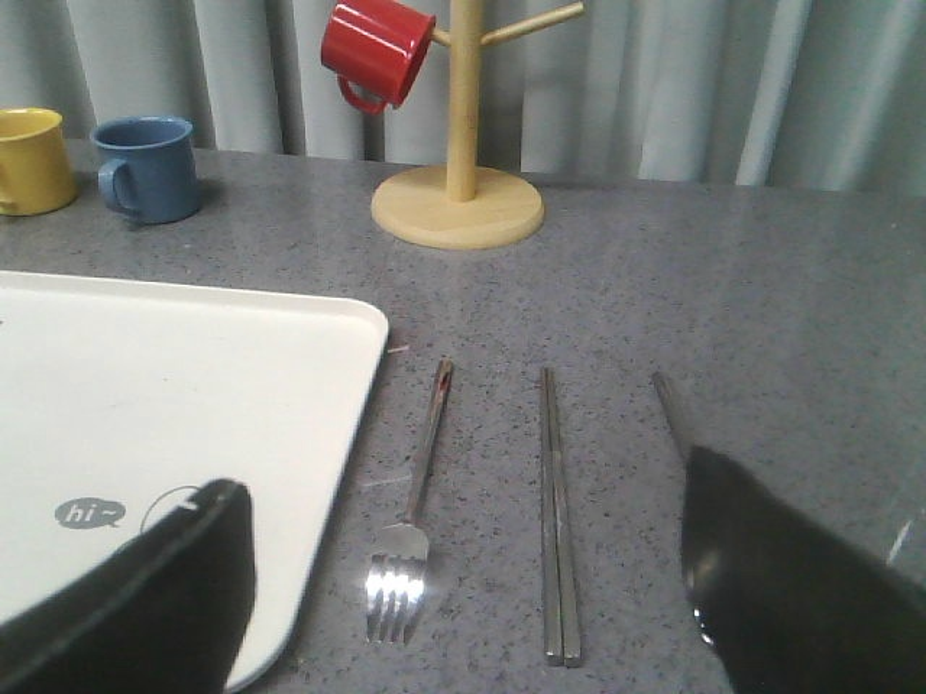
What advance is still needed to bring the fingertips level with the tray at (146, 391)? I need it in centimeters.
26.7
Relative to the gripper, how far over to the left or right is the tray at (146, 391)? I need it in centimeters.
left: 18.1
